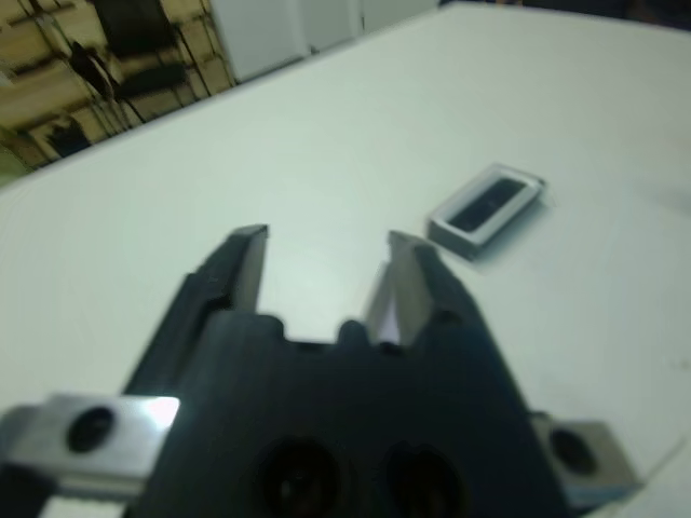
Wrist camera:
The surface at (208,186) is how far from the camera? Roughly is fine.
It's roughly 40 cm from the lens.

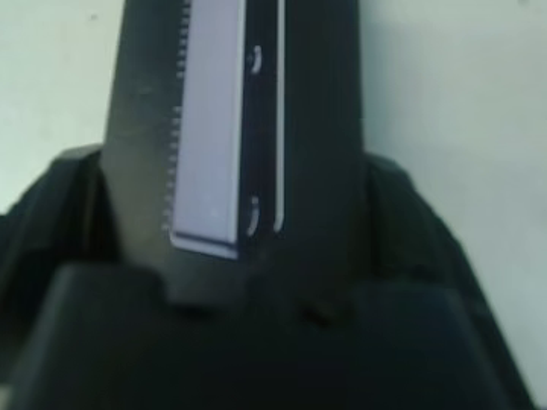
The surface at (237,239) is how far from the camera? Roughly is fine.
It's roughly 9 cm from the lens.

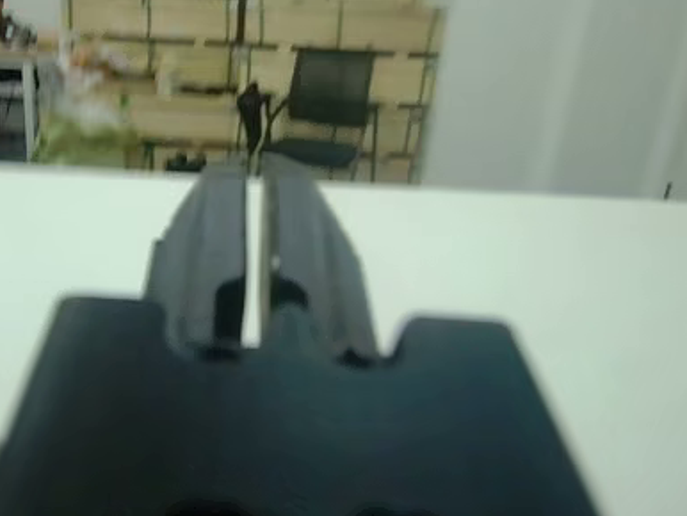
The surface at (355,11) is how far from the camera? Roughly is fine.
It's roughly 278 cm from the lens.

